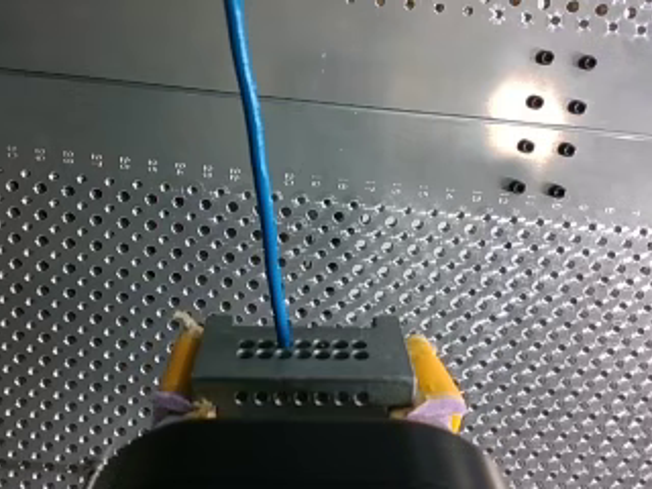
From the look of it, the point at (567, 113) is 17.6 inches from the camera.
From where the picture was taken, the point at (123, 190) is about 17.5 inches away.
Looking through the camera, the point at (583, 363) is about 20.0 inches away.
The distance from the point at (284, 219) to the point at (123, 190) is 4.7 inches.
From where the picture was taken, the point at (284, 219) is about 18.0 inches away.
